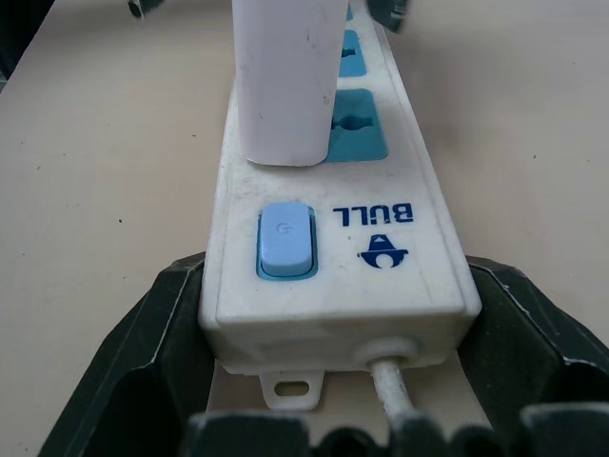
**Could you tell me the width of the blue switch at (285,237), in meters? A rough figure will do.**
About 0.01 meters

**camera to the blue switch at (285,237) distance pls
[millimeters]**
About 79 millimeters

